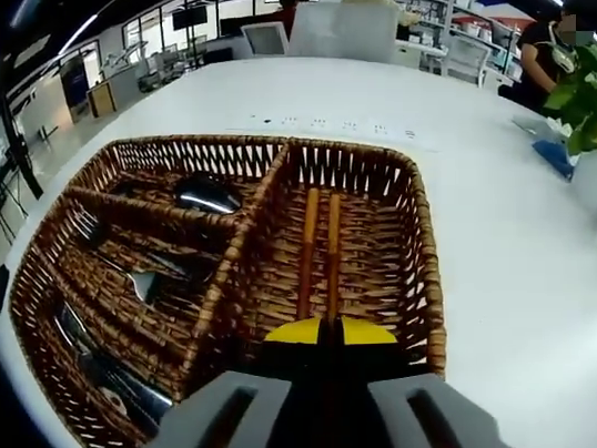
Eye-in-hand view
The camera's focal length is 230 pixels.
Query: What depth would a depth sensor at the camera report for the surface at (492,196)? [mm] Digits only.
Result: 198
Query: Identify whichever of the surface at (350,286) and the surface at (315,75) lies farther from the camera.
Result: surface at (315,75)
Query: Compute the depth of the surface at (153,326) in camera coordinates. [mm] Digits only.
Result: 125
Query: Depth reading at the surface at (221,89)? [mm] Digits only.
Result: 447
